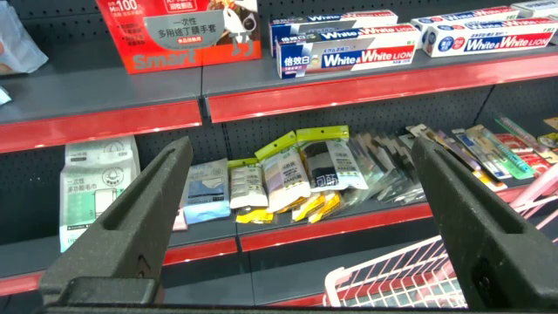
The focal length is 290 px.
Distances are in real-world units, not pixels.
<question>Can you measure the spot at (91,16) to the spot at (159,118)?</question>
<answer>13.4 in</answer>
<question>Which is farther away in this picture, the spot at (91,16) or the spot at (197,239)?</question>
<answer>The spot at (197,239), it's more distant.</answer>
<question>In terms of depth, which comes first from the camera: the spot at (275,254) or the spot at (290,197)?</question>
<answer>the spot at (290,197)</answer>
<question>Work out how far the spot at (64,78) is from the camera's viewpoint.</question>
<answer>Looks like 20.1 in.</answer>
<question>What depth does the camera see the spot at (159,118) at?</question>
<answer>17.5 in.</answer>
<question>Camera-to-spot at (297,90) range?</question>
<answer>Roughly 17.9 in.</answer>
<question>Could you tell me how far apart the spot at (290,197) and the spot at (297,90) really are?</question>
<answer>My estimate is 13.7 in.</answer>
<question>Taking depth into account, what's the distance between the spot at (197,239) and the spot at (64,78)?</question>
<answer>17.5 in or so.</answer>
